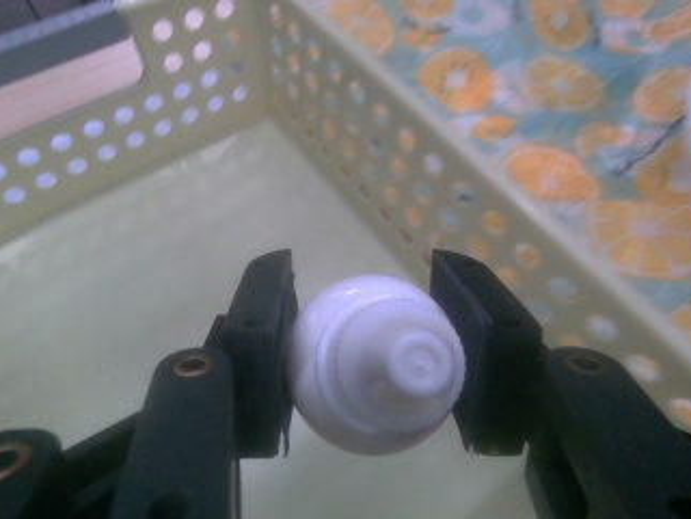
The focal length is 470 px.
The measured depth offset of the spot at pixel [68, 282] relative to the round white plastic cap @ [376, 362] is 13.9 centimeters.
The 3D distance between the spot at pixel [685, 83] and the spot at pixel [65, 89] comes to 35.6 centimeters.
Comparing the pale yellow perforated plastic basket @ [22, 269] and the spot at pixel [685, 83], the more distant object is the spot at pixel [685, 83].
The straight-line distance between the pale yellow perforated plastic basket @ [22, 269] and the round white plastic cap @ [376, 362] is 20.7 centimeters.
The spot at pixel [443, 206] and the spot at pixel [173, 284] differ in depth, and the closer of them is the spot at pixel [443, 206].
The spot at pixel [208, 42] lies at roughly 20.8 centimeters from the camera.
